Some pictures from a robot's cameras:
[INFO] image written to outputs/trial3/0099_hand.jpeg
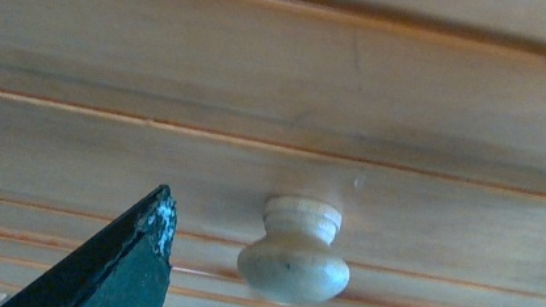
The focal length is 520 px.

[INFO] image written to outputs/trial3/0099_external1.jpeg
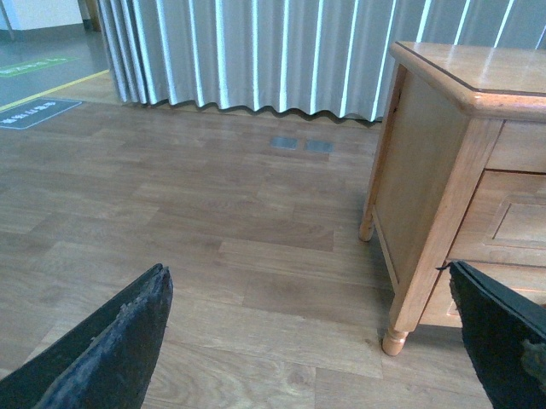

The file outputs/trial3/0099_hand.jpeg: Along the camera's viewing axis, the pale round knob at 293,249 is 106 millimetres out.
